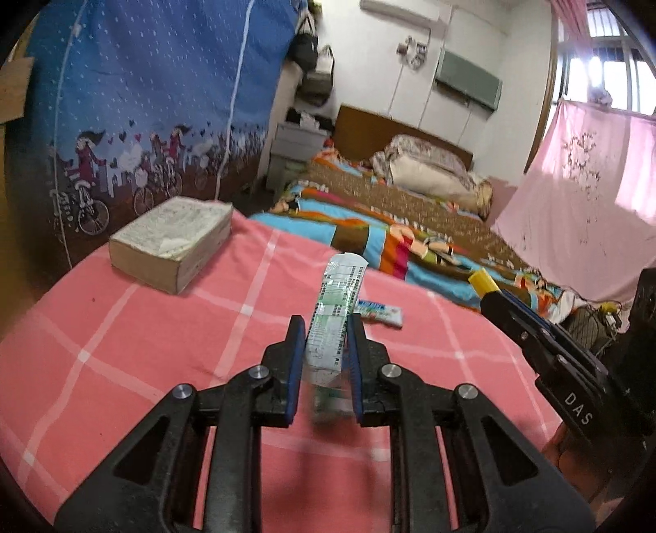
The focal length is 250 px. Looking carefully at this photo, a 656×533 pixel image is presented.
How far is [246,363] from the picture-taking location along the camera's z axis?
157 millimetres

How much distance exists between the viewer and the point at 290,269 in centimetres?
25.9

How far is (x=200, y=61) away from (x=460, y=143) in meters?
2.46

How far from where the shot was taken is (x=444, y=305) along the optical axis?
289 millimetres

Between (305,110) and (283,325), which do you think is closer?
(283,325)

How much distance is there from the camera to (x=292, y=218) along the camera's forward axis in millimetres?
566

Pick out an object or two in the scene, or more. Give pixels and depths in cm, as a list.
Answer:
- small blue-and-white wrapper [379,313]: 22.9 cm
- pink checked cloth [164,361]: 13.4 cm
- green-and-white plastic wrapper [334,312]: 12.1 cm
- thick worn book [172,242]: 19.1 cm

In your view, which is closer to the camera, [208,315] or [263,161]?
[208,315]

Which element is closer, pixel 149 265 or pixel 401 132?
pixel 149 265

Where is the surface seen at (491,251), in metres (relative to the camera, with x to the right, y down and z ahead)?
(0.838, -0.052, 1.058)

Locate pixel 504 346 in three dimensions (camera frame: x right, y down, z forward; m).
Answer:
(0.237, 0.111, 0.253)

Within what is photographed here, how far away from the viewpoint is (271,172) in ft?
6.57

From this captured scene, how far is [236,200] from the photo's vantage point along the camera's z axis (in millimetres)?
1393

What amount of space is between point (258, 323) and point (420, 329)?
6.18 inches

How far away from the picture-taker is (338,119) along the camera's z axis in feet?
6.90

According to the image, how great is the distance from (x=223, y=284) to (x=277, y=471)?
0.16 metres

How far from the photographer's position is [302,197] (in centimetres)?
85.3

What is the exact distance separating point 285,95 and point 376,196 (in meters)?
1.27
